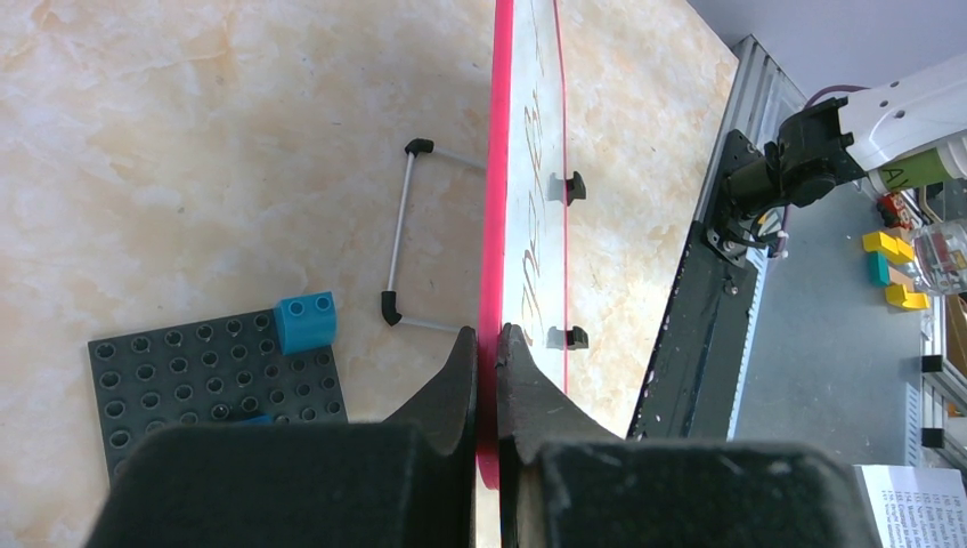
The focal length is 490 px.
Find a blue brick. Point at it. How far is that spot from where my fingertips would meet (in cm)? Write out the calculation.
Where the fingertips would meet: at (491, 338), depth: about 14.9 cm
Blue brick: at (303, 313), depth: about 29.7 cm
Forward = object depth - fingertip depth = 29.7 - 14.9 = 14.8 cm
Right of the fingertips: about -11.3 cm
Down from the fingertips: about 0.4 cm
Total distance = sqrt(forward^2 + right^2 + down^2) = sqrt(14.8^2 + (-11.3)^2 + 0.4^2) = 18.6 cm
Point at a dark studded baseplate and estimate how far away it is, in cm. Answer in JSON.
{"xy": [203, 371], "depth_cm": 29.0}
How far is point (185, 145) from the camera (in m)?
0.325
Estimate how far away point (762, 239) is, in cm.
60.7
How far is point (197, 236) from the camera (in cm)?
31.6
